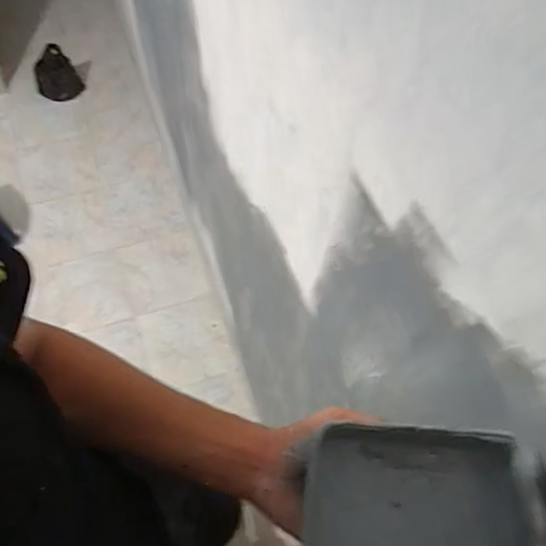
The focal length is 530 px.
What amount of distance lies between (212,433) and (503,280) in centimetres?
26.2

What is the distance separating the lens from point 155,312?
8.805 feet

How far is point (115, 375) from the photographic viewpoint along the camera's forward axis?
0.460 m

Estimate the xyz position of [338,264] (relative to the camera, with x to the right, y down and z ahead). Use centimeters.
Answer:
(9.2, -1.3, 73.9)

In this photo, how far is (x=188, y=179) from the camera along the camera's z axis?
6.339ft

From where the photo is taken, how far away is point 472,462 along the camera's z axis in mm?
432

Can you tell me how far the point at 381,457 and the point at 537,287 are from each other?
0.611ft

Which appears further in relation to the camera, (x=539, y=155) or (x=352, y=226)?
(x=352, y=226)

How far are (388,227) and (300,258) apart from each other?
1.341 feet

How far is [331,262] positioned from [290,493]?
383 mm

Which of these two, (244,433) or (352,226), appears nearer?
(244,433)

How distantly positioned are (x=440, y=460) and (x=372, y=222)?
25.7 centimetres

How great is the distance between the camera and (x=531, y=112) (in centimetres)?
31.9

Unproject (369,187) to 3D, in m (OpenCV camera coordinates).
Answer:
(0.104, -0.093, 0.567)

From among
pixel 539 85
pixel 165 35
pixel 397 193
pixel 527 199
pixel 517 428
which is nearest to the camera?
pixel 539 85

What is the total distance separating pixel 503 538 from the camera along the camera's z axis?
398mm

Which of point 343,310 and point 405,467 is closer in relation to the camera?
point 405,467

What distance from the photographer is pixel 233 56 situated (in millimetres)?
1197

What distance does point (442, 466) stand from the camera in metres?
0.435

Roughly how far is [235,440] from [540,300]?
0.259 m

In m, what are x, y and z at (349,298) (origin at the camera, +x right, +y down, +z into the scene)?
(0.102, 0.034, 0.710)

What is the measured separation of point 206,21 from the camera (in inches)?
49.59

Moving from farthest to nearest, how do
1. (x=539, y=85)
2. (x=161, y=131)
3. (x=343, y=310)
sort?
(x=161, y=131), (x=343, y=310), (x=539, y=85)
